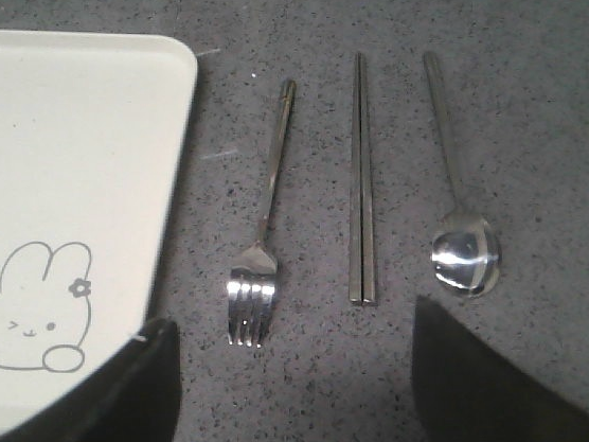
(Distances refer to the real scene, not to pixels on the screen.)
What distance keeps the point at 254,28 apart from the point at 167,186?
6.27 inches

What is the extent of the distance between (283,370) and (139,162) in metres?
0.156

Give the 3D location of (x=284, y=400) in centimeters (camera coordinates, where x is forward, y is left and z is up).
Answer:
(25.1, 0.5, -8.5)

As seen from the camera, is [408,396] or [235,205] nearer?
[408,396]

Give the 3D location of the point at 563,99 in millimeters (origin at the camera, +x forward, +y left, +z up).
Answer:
(350, -178, 81)

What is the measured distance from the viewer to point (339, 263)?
28.9 cm

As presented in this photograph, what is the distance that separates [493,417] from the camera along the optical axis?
0.079m

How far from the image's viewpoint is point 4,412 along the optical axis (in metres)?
0.247

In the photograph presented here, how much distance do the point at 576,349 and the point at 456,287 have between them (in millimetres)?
63

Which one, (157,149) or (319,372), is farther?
(157,149)

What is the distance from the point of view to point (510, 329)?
26.9cm

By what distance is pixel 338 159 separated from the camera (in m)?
0.325

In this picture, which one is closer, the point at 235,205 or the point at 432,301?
the point at 432,301

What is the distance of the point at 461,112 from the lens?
34.4cm

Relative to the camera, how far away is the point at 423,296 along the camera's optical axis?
278 mm

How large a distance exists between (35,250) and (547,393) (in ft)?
0.913

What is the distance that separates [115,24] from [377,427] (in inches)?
13.08

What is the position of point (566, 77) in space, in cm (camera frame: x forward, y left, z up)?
(36.0, -18.6, 9.8)

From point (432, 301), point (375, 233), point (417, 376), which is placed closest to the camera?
point (417, 376)

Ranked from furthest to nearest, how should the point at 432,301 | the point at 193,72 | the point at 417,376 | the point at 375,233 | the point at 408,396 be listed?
1. the point at 193,72
2. the point at 375,233
3. the point at 432,301
4. the point at 408,396
5. the point at 417,376

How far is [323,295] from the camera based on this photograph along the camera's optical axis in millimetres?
279

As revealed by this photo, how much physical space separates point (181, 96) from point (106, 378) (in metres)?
0.288

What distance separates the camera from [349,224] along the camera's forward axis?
0.988 ft
